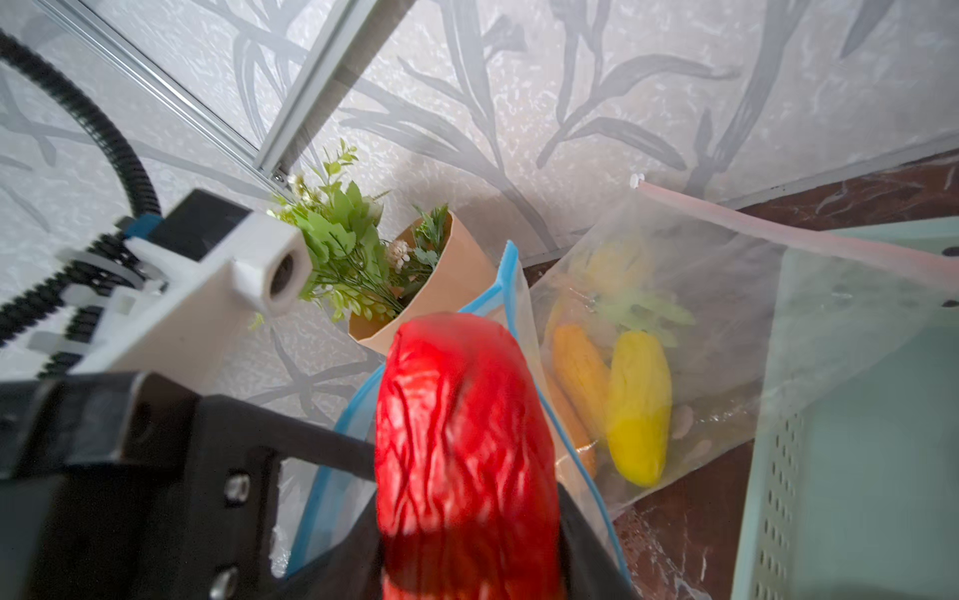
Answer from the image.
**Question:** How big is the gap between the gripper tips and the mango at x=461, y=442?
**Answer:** 3.1 cm

